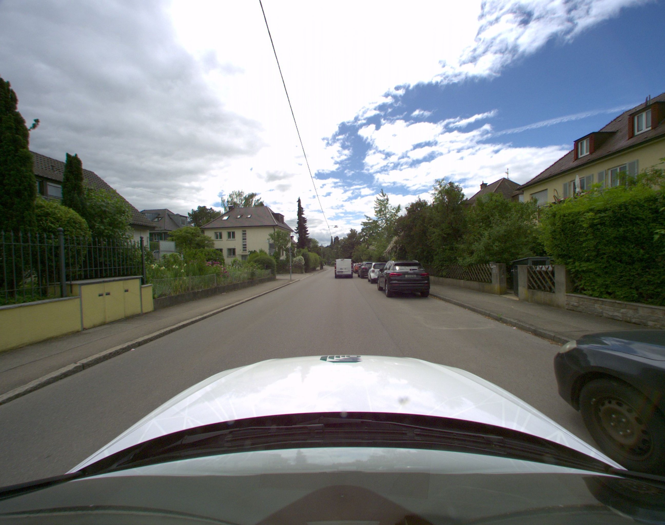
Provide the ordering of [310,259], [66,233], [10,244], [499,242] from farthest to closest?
[310,259] > [499,242] > [66,233] > [10,244]

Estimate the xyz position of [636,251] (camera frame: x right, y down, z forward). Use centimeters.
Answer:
(590, -19, 490)

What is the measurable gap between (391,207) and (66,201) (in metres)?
31.7

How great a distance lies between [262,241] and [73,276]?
33.0m

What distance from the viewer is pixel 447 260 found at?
562 inches

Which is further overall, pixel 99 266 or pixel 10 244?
pixel 99 266

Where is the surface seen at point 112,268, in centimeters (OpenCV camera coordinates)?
(-660, 22, 730)

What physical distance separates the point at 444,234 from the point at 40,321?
14858mm

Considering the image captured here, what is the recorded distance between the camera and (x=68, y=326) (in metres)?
5.38

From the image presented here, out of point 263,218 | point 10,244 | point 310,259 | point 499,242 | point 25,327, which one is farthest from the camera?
point 310,259

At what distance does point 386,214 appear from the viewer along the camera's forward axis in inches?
1281

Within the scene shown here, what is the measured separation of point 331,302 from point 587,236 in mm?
7186

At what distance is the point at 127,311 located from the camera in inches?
270

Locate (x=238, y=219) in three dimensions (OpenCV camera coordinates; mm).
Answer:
(-16222, -6812, 40910)

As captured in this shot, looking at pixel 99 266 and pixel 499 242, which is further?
pixel 499 242

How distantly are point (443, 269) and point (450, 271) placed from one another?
924 millimetres

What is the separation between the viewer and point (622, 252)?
522cm

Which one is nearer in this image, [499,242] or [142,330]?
[142,330]

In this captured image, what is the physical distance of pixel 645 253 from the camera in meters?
4.84

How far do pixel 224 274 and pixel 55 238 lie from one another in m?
8.27

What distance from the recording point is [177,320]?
21.6 feet

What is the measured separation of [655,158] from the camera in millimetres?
4374

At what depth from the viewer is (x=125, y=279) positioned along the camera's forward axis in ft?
22.4
